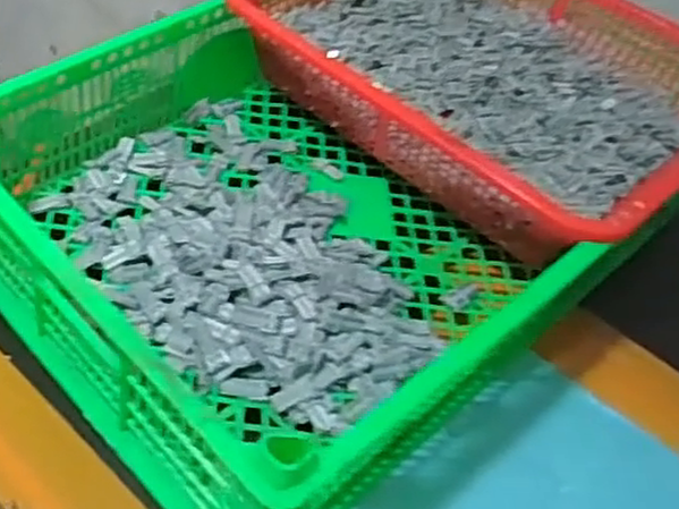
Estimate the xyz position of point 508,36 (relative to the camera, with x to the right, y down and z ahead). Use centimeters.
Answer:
(11.9, -16.2, 63.9)

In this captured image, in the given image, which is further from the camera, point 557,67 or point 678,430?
point 557,67

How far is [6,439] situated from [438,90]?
391mm

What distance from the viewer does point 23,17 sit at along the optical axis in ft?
3.998

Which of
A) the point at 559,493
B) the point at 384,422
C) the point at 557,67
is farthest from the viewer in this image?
the point at 557,67

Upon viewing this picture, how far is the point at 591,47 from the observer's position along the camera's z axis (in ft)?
2.133

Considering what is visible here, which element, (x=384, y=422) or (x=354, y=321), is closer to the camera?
(x=384, y=422)

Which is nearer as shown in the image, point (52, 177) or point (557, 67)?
point (52, 177)

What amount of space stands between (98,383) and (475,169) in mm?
249

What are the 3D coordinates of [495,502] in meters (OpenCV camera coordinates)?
(0.077, 0.130, 0.465)

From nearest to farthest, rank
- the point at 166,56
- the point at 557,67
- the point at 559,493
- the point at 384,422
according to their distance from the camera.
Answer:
1. the point at 384,422
2. the point at 559,493
3. the point at 166,56
4. the point at 557,67

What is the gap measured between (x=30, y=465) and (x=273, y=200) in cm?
23.0

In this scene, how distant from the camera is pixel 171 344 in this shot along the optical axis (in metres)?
0.450

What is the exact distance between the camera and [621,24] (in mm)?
635

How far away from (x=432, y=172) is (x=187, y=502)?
0.264 m

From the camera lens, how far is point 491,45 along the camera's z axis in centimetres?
63.5

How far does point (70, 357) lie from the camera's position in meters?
0.434

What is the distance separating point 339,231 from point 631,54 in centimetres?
25.1

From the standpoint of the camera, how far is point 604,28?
0.640 metres

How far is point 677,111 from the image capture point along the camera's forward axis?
62.4cm

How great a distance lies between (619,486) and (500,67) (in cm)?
29.7

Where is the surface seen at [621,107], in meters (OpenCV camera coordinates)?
(0.186, -0.103, 0.616)

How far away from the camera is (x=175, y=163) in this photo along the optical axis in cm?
54.9
